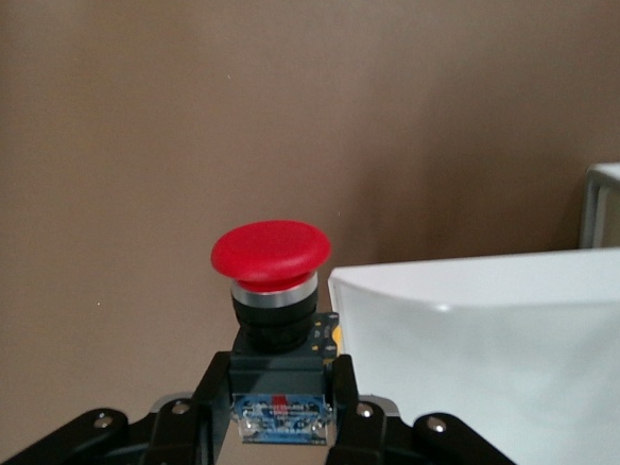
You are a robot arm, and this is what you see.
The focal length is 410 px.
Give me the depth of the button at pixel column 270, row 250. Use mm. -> Close to 130 millimeters.
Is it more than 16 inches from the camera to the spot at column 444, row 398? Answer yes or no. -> No.
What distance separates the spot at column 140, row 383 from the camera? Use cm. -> Somewhere near 55.0 centimeters.
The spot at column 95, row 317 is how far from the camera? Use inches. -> Depth: 20.4 inches.
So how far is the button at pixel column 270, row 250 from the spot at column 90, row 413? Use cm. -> About 6.7 centimeters, straight-line.
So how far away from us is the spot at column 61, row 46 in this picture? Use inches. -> About 15.5 inches from the camera.
